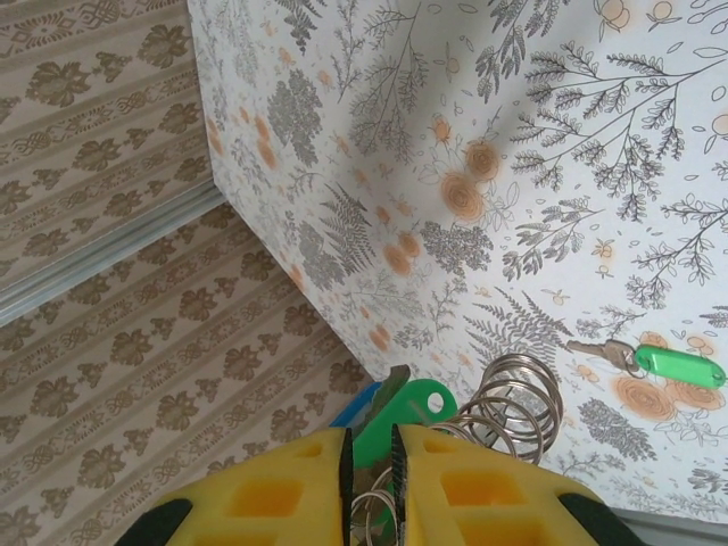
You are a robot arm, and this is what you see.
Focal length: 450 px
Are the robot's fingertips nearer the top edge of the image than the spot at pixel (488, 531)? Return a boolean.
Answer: True
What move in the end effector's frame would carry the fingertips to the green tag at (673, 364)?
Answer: 7.5 inches to the right / 3.8 inches down / 6.0 inches forward
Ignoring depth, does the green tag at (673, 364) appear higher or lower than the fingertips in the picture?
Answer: Higher
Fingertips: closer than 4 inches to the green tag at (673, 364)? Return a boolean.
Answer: False
